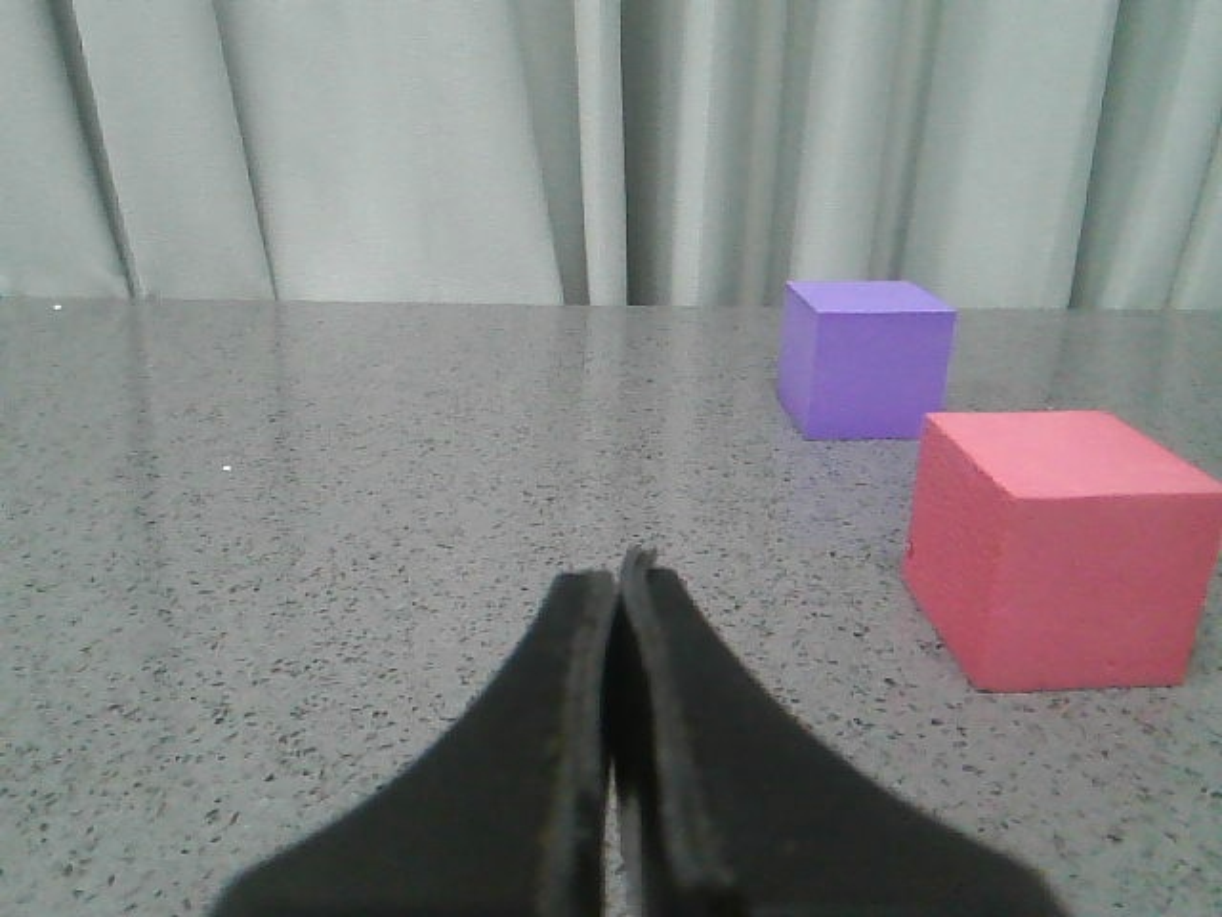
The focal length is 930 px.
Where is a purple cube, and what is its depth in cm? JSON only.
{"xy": [863, 362], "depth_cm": 41.0}
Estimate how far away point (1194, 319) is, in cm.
62.2
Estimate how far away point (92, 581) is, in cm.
30.5
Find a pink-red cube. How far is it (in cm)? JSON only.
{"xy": [1058, 564], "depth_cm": 24.1}
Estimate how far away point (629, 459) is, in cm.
39.9
